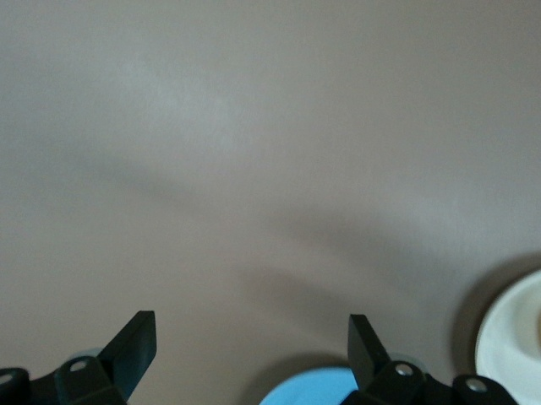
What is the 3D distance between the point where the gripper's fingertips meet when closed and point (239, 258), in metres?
0.196

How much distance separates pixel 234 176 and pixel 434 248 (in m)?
0.228

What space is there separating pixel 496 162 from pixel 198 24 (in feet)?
1.115

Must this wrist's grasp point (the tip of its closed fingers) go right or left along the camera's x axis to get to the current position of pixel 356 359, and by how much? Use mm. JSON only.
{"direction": "right", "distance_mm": 45}

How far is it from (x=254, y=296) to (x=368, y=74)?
264 mm

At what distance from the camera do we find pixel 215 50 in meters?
0.334

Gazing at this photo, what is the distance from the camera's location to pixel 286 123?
0.340m

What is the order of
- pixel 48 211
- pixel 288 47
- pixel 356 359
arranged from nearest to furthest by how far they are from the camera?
pixel 356 359 → pixel 288 47 → pixel 48 211

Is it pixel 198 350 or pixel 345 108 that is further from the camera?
pixel 198 350

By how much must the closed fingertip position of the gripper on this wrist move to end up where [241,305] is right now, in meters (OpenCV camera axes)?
(-0.025, 0.049, 0.200)

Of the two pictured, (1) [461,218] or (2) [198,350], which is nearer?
(1) [461,218]

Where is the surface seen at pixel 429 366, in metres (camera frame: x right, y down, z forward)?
(0.177, 0.182, 0.367)

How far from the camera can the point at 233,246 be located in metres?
0.357

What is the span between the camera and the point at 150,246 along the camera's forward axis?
1.177 ft

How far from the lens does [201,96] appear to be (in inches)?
13.36

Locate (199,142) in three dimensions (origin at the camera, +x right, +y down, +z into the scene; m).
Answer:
(-0.077, -0.067, 0.345)

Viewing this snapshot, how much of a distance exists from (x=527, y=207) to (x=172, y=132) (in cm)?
38.2

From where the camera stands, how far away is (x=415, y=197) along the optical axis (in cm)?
34.5

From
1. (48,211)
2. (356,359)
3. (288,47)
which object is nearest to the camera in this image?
(356,359)

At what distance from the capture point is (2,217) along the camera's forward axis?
0.359m

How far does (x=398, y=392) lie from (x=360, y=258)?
0.267m

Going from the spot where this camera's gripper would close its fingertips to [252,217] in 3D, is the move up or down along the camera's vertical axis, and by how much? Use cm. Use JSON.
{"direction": "up", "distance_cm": 5.0}

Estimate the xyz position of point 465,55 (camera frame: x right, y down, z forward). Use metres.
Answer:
(0.194, -0.153, 0.328)

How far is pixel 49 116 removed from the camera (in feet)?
1.135

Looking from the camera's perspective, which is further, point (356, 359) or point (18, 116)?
point (18, 116)

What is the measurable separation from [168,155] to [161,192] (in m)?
0.040

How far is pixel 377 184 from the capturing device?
34.5cm
